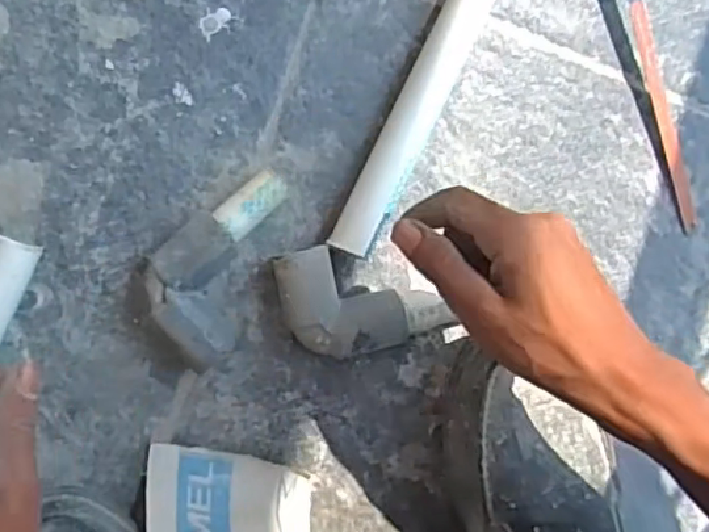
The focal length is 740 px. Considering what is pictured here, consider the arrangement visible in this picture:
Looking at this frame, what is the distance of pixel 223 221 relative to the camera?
0.40m

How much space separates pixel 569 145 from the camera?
481mm

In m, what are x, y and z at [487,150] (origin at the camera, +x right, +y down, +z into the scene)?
(0.082, -0.072, 0.469)

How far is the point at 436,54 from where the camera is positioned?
0.43m

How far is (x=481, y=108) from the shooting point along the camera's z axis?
0.47 m

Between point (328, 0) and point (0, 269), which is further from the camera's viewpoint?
point (328, 0)

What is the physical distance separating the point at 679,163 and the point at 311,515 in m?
0.32

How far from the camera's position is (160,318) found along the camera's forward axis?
0.40 m

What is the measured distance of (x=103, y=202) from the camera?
0.41 metres

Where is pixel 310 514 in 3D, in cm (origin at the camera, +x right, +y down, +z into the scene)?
(-2.7, 14.9, 45.1)

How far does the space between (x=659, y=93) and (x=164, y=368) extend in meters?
0.35

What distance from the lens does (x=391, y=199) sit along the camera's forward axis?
0.43 metres

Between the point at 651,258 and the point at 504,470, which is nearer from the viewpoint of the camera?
the point at 504,470

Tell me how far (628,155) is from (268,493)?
1.018 feet

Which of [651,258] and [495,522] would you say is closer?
[495,522]

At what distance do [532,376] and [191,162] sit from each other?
221mm

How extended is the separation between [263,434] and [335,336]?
0.259 ft

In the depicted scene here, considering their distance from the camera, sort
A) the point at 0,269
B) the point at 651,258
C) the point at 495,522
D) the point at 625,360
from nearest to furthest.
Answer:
the point at 625,360
the point at 0,269
the point at 495,522
the point at 651,258

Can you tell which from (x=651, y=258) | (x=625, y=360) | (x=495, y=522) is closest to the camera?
(x=625, y=360)

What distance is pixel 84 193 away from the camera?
40.7cm

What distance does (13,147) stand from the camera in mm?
394

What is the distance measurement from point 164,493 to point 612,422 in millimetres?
245

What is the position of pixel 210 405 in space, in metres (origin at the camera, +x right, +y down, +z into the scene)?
(-0.085, 0.082, 0.434)
